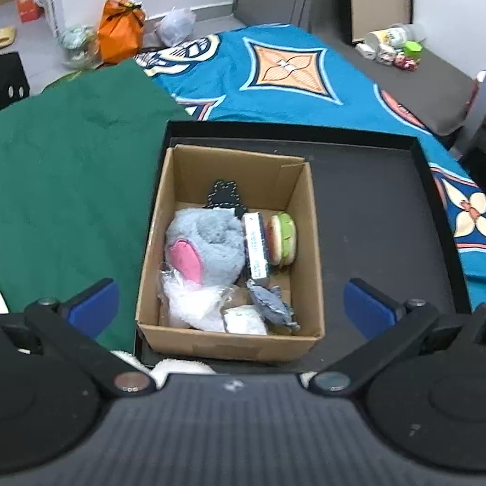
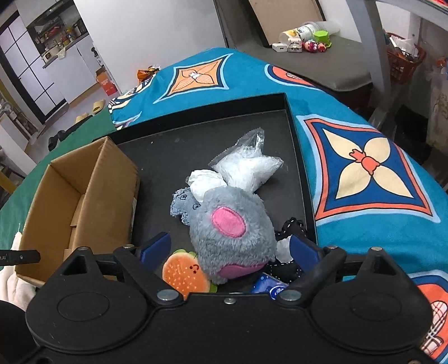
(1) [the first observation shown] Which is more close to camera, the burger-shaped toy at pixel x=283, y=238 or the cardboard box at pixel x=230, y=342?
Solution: Going with the cardboard box.
